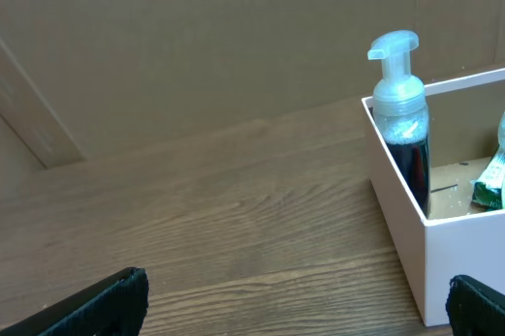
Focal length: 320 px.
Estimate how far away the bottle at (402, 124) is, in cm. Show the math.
Physical span ≈ 4.0 cm
Endpoints: (378, 128), (428, 121)
Span in pixels = √((428 - 378)² + (128 - 121)²) = 50 px
Distance from the camera = focal length × physical span / span in pixels = 320 × 4.0 / 50 = 25.6 cm
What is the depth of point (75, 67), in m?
0.525
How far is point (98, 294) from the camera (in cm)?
7.4
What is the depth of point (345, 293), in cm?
25.8
